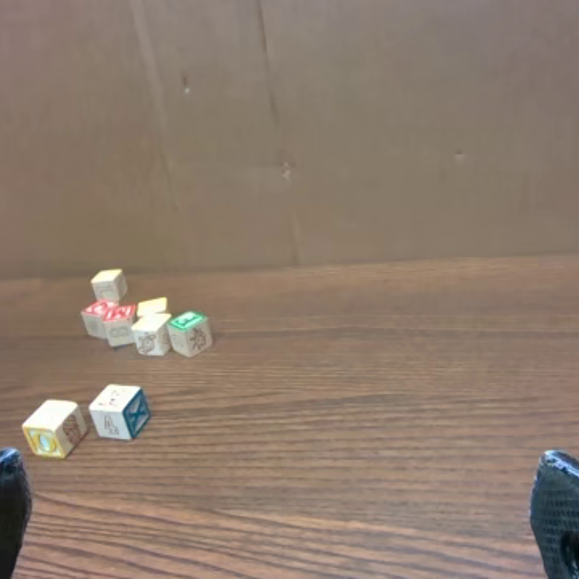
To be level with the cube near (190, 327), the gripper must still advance 0.36 m.
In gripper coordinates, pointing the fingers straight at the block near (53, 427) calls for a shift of 0.17 m left and 0.18 m down.
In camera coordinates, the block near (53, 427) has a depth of 0.38 m.
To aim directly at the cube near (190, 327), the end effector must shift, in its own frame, down.
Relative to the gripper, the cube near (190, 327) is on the left.
